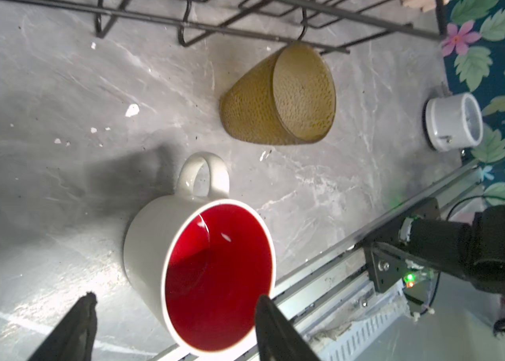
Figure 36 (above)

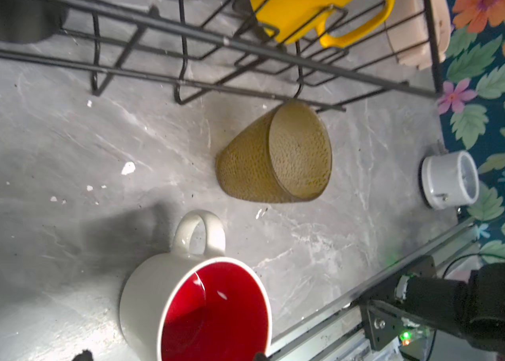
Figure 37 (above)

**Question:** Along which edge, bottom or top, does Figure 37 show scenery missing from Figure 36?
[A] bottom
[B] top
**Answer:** [B] top

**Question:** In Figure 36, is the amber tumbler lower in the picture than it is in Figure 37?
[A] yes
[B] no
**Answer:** [B] no

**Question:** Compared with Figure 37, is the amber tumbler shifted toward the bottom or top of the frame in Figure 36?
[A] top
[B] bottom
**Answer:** [A] top

